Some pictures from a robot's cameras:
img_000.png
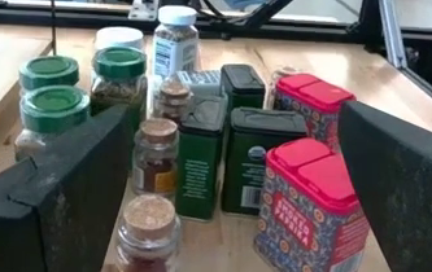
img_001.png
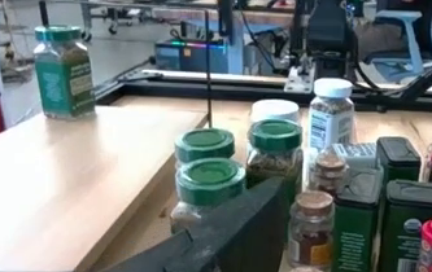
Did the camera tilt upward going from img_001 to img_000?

no

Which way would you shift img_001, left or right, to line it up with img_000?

left

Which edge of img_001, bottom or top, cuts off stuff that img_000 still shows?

bottom

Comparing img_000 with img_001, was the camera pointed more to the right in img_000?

yes

